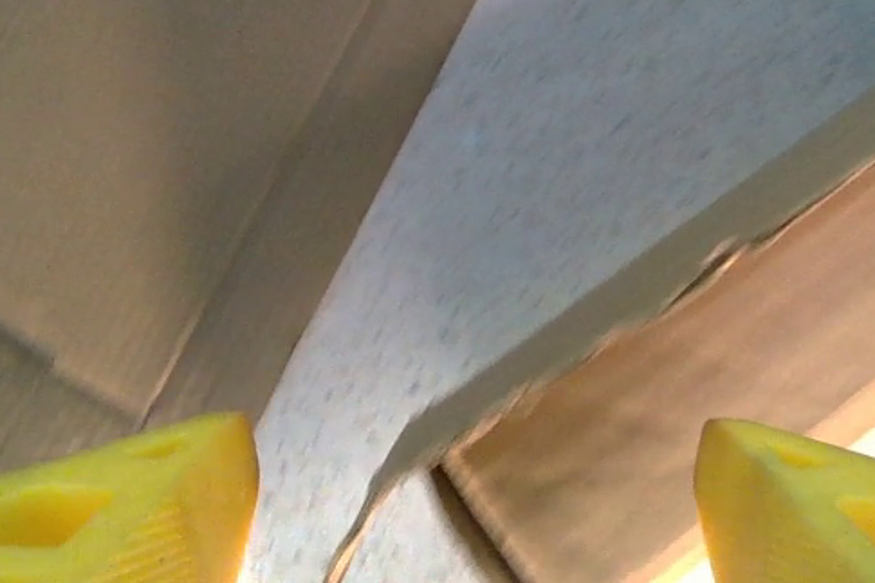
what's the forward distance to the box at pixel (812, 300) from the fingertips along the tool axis 5.3 centimetres
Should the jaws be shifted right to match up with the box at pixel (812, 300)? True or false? true
